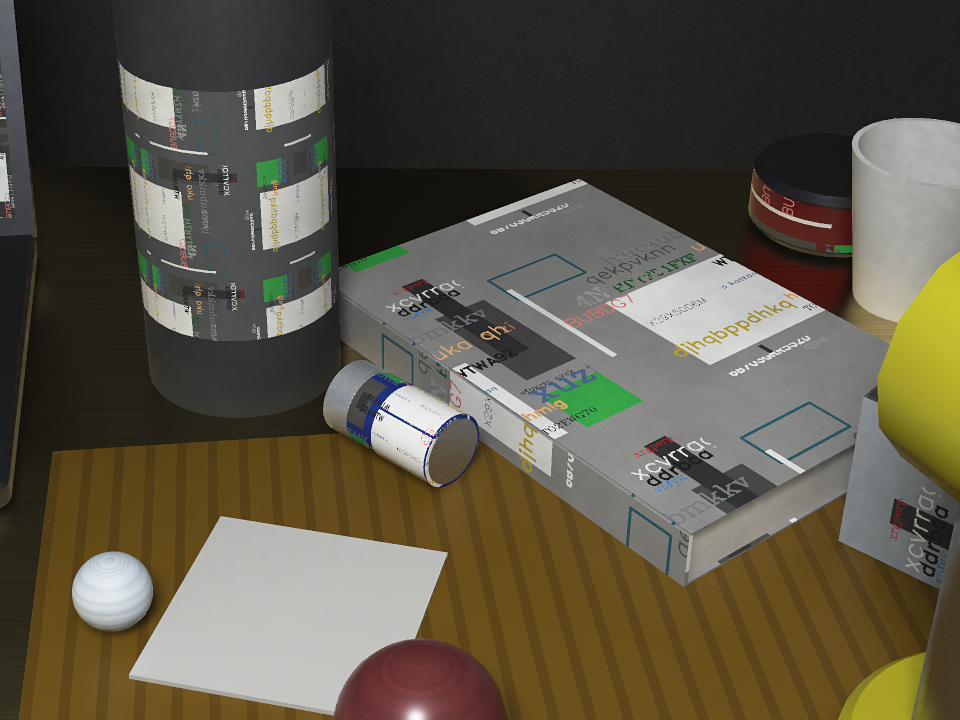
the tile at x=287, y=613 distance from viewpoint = 0.626 m.
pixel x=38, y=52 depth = 1.069 m.
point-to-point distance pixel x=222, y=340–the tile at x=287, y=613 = 0.142 m.
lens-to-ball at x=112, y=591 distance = 0.601 m.
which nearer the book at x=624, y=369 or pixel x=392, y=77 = The book at x=624, y=369.
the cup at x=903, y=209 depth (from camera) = 0.777 m.
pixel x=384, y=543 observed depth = 0.662 m.
